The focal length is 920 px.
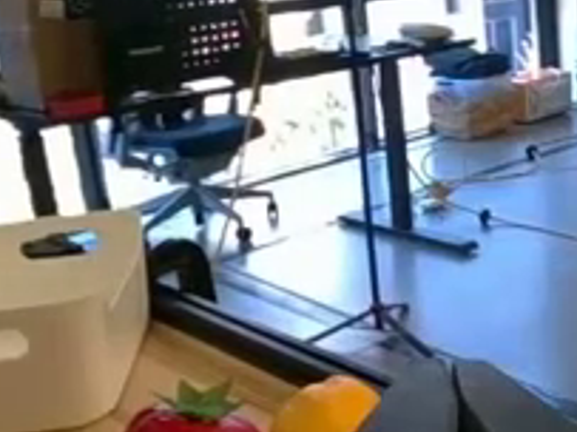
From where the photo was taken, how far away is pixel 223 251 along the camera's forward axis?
3.842 m

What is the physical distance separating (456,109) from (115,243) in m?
4.306

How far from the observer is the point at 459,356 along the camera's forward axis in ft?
8.615

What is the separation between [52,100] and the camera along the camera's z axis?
2564 mm

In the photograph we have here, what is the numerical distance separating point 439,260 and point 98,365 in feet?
9.726

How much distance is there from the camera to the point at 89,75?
2.607m

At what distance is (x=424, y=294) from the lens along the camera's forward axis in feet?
10.264

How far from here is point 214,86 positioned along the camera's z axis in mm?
2731

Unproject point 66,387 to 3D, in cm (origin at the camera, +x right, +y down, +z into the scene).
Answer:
(-12.4, 9.8, 53.5)

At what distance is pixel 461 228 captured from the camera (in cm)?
368.0

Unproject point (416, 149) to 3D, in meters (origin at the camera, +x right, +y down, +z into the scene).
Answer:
(0.687, -0.351, 4.847)

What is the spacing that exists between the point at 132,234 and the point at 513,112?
4.516 metres

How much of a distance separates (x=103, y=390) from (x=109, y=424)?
0.067ft

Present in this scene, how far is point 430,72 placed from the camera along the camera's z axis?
15.844ft

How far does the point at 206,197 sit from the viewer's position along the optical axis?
4117 millimetres

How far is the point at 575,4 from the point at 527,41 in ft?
1.141

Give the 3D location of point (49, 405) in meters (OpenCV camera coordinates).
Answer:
(-0.134, 0.108, 0.537)
